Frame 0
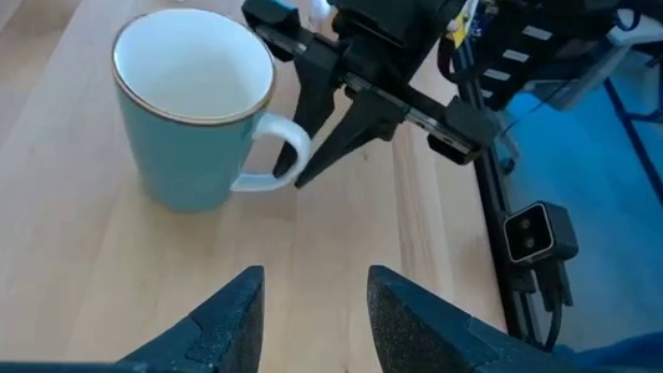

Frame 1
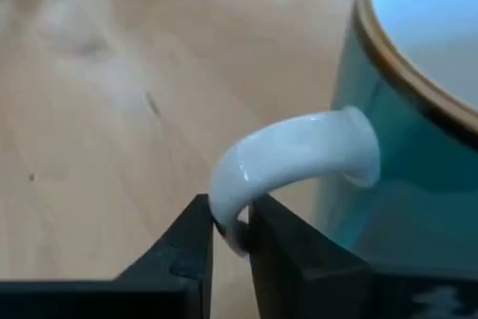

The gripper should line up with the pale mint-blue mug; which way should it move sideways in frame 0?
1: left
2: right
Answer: 1
